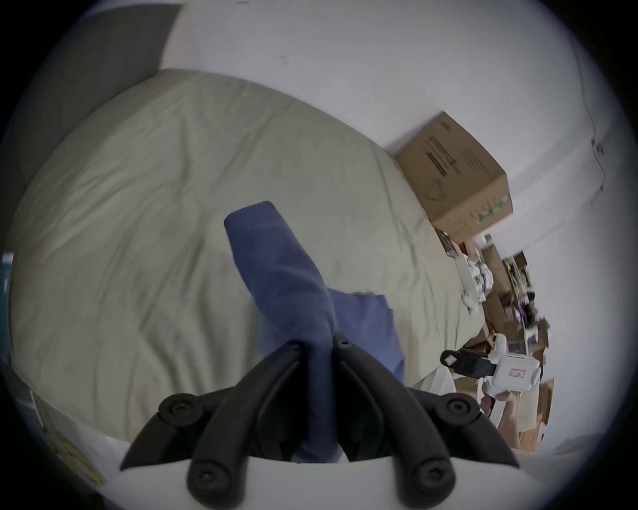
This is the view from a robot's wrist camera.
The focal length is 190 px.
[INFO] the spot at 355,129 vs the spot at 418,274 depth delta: 0.409m.
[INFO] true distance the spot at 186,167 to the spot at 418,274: 0.659m.
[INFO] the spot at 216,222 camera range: 0.268m.
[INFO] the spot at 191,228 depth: 0.242m.
